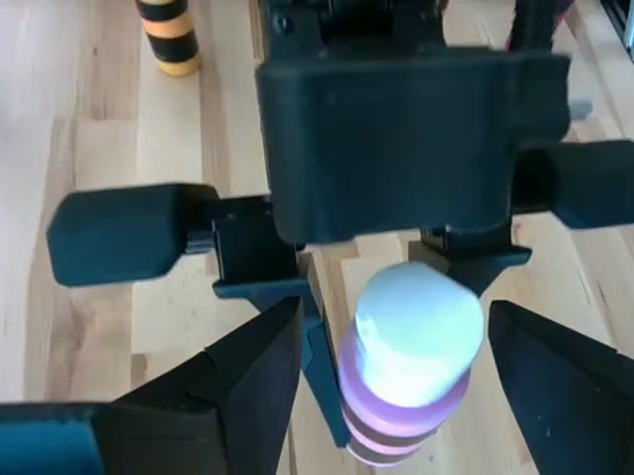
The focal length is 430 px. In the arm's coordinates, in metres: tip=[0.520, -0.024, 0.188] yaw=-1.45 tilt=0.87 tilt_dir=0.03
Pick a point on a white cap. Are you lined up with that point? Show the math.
White cap: at (416, 323)
Spot straight below the gripper: (398, 315)
Offset right in the image ~ -0.001 m
Offset up in the image ~ -0.009 m
Image right, in the arm's axes = (cos(yaw), sin(yaw)) = (cos(-1.45), sin(-1.45)) = (0.121, -0.993)
Image up, in the arm's axes = (-sin(yaw), cos(yaw)) = (0.993, 0.121)
Move = offset right * image right + offset up * image up = -0.001 * (0.121, -0.993) + (-0.009) * (0.993, 0.121) = (-0.009, 0.000) m
New position = tip + move = (0.520, -0.024) + (-0.009, 0.000) = (0.511, -0.024) m
Length of the move = sqrt((-0.009)**2 + 0.000**2) = 0.009 m
Lined up (within 0.02 m)? 0.009 < 0.02, so yes
